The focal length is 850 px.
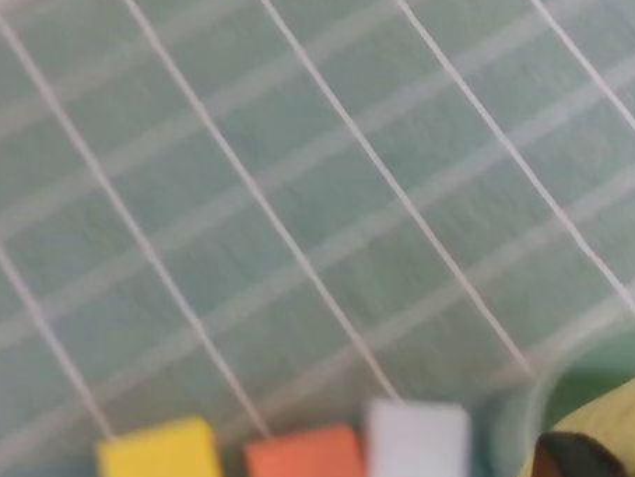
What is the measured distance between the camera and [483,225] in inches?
13.98

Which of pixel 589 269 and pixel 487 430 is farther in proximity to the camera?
pixel 589 269

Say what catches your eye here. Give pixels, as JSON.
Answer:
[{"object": "green cup", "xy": [572, 375]}]

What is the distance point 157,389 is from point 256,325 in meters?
0.046

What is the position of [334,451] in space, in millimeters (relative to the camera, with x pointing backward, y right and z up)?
(-283, 6, -71)

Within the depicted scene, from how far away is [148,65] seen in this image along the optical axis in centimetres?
36.7

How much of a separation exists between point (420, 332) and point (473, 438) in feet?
0.150

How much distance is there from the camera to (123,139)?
35.5cm

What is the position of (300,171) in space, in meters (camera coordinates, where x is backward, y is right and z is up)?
(-0.356, -0.007, 0.028)

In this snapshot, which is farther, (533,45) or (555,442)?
(533,45)

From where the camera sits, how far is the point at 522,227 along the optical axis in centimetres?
35.6

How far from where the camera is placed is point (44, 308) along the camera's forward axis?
0.330 m

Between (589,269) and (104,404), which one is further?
(589,269)

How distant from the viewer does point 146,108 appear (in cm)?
36.0

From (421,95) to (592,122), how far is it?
73mm

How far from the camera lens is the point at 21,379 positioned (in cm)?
32.1

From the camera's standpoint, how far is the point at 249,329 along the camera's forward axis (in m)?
0.333

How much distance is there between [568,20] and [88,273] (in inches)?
9.29
